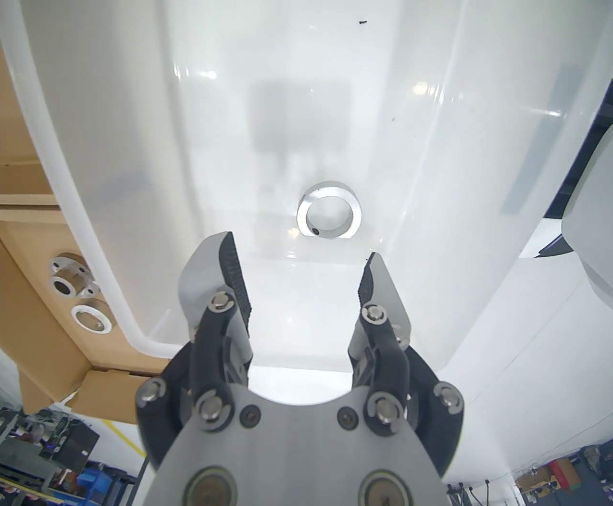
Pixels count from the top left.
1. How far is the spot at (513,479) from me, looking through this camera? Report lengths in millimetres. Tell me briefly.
The spot at (513,479) sits 3167mm from the camera.
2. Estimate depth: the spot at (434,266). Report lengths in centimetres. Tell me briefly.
From where the picture was taken, the spot at (434,266) is about 20.4cm away.
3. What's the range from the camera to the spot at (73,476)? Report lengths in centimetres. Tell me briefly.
Measured from the camera, the spot at (73,476) is 281.9cm away.
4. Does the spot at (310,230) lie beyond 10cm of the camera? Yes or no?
yes
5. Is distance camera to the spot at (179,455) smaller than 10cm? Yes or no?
yes
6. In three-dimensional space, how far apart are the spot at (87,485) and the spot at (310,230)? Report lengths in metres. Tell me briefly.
Measured point to point, the spot at (87,485) and the spot at (310,230) are 6.263m apart.
